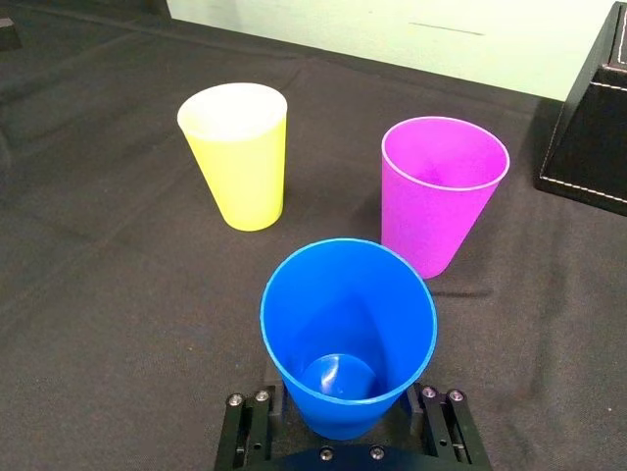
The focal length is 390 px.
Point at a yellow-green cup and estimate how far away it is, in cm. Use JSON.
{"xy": [238, 153], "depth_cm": 21.2}
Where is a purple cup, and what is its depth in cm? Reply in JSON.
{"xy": [443, 191], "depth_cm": 17.6}
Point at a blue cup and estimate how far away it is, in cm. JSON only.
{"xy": [348, 334], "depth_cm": 18.4}
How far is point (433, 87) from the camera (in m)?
0.40
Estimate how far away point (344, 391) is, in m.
0.19
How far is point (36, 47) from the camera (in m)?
0.49
